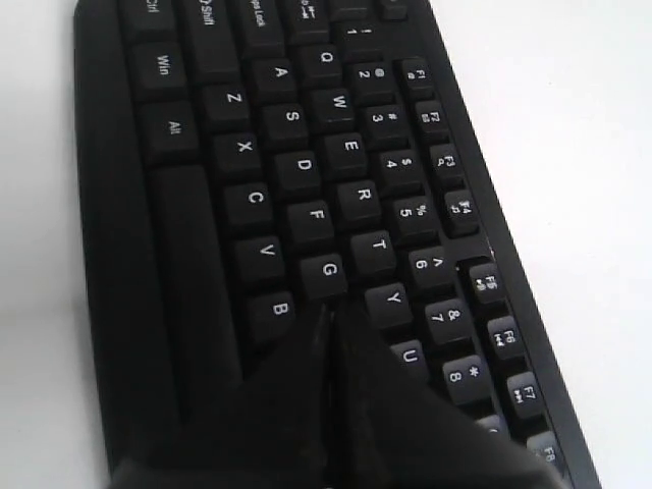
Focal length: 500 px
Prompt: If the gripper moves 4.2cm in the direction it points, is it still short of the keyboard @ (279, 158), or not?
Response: yes

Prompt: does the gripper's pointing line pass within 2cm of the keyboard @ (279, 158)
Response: no

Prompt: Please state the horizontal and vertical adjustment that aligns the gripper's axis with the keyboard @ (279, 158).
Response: 1.6cm left, 3.5cm up

